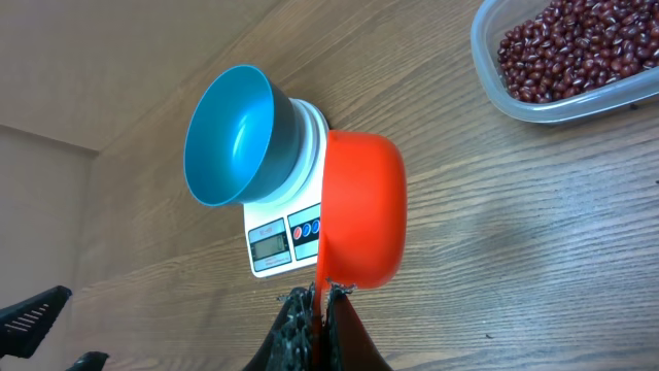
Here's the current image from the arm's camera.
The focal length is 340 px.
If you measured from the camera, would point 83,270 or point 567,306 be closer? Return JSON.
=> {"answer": "point 567,306"}
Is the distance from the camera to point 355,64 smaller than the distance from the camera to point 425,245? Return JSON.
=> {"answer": false}
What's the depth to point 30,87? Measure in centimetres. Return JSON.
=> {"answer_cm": 67}
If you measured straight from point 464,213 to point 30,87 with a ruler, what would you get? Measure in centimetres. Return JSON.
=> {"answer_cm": 84}
